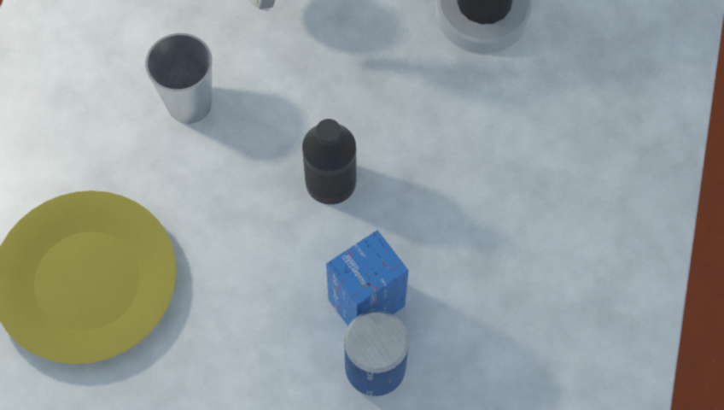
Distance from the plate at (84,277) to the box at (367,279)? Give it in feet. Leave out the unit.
1.2
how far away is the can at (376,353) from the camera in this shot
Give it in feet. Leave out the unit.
4.8
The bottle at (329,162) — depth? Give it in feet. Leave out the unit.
5.1
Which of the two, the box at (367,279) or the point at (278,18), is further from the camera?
point at (278,18)
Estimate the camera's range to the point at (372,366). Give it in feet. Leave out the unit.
4.8
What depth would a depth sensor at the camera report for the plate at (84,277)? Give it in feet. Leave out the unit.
5.3
